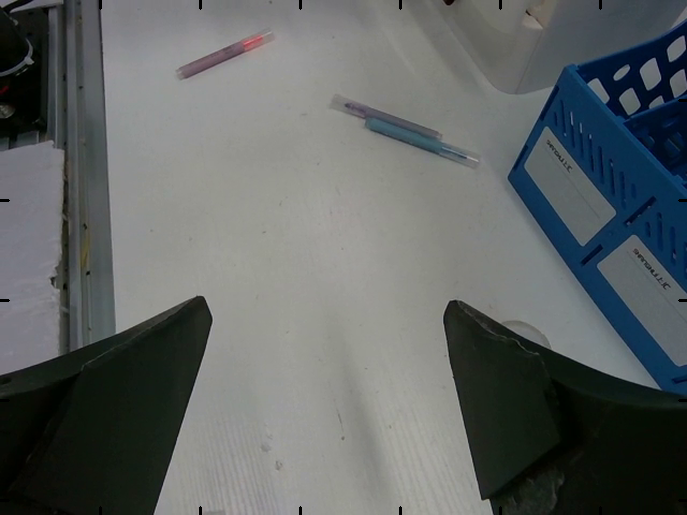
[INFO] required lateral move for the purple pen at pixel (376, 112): right
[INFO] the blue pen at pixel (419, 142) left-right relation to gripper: right
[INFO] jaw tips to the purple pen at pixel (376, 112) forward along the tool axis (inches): 12
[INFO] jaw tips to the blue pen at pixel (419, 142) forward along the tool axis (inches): 11
